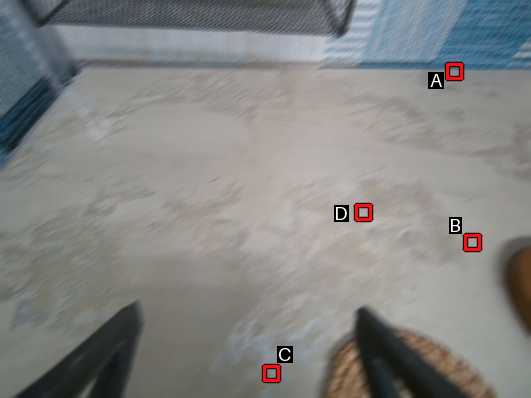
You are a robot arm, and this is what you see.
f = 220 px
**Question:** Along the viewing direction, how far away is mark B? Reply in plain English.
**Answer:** Roughly 20.1 cm.

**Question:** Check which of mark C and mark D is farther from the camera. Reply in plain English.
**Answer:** Mark D, it's more distant.

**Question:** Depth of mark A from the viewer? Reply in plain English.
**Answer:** It's roughly 37.8 cm from the lens.

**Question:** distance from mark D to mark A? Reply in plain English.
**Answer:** Just about 33.8 cm.

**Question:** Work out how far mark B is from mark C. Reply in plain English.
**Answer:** Roughly 18.9 cm in a straight line.

